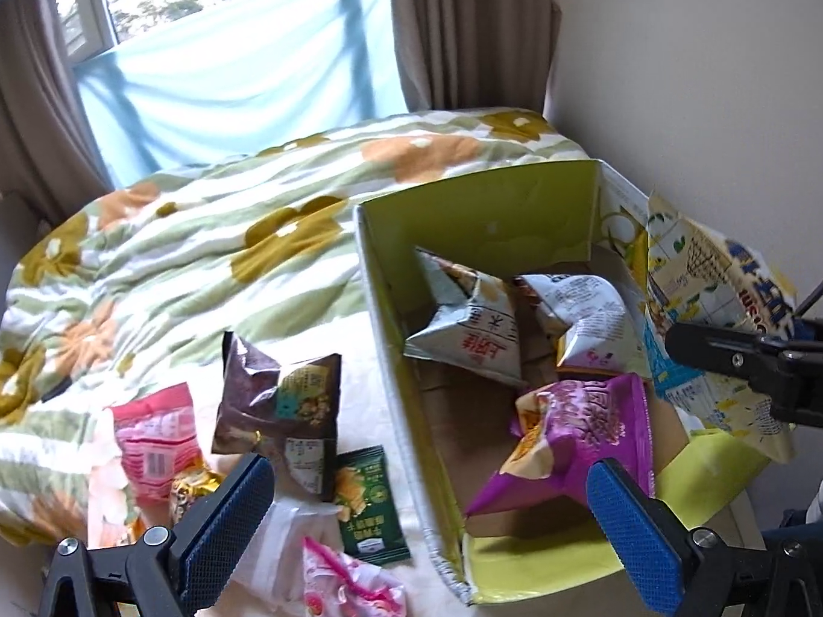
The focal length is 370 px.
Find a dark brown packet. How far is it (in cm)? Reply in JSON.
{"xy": [280, 412], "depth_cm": 25.7}
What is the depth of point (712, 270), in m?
0.110
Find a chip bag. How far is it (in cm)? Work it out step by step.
Pixel: (470, 333)
Edge pixels: (456, 365), (482, 272)
Size in the image = √((482 − 456)² + (365 − 272)²) = 97 px
Physical size ≈ 7.5 cm
Distance = focal length × physical size ÷ size in the image = 370 × 7.5 ÷ 97 = 28.6 cm
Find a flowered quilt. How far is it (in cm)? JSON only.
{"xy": [129, 295], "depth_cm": 71.0}
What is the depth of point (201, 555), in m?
0.062
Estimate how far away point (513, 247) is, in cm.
37.4
